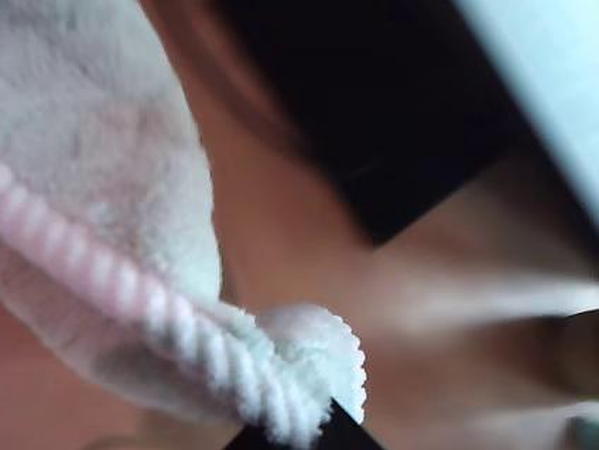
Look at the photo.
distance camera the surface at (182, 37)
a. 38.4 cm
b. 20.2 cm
a. 38.4 cm
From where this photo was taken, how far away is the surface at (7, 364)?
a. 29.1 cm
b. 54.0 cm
a. 29.1 cm
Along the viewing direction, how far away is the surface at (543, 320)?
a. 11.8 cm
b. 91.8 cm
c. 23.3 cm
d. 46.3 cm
d. 46.3 cm
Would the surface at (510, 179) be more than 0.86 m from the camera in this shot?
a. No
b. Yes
a. No
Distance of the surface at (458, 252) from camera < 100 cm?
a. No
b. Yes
b. Yes
